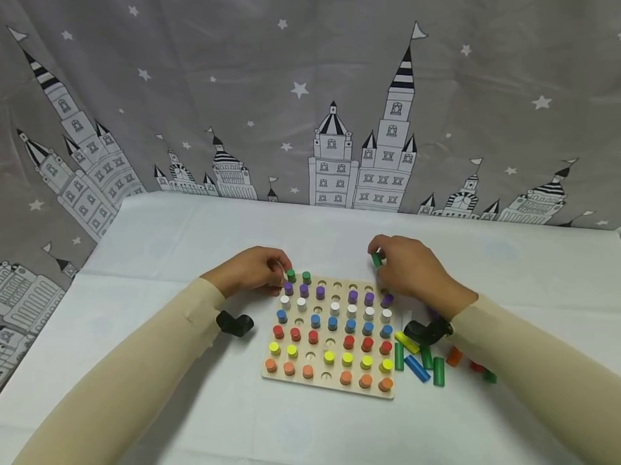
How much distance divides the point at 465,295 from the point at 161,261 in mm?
513

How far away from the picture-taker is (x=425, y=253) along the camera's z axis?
1.461 ft

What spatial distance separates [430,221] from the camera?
64.7 cm

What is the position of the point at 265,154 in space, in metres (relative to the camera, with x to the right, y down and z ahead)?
(-0.084, -0.164, 0.586)

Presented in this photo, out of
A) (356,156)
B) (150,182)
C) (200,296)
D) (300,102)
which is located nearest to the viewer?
(200,296)

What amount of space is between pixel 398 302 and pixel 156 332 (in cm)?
36.2

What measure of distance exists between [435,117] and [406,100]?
0.058 meters

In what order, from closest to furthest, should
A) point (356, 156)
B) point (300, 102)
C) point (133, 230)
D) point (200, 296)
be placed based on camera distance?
1. point (200, 296)
2. point (300, 102)
3. point (356, 156)
4. point (133, 230)

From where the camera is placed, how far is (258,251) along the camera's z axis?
19.76 inches

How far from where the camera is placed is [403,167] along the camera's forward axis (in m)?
0.578

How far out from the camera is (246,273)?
0.455 m

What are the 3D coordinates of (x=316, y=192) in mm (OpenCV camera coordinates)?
(12, -92, 652)

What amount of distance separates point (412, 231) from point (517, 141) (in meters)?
0.236

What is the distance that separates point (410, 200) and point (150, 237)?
53.4cm

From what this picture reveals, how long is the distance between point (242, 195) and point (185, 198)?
0.137 m

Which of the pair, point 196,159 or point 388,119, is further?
point 196,159

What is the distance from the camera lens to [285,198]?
67.8 cm

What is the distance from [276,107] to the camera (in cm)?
50.7

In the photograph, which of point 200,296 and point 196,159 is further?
point 196,159

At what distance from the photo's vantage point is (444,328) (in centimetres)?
40.6

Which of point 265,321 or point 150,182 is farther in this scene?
point 150,182

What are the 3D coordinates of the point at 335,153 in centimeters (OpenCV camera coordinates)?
(4.5, -15.8, 56.7)

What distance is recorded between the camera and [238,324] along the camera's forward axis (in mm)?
451
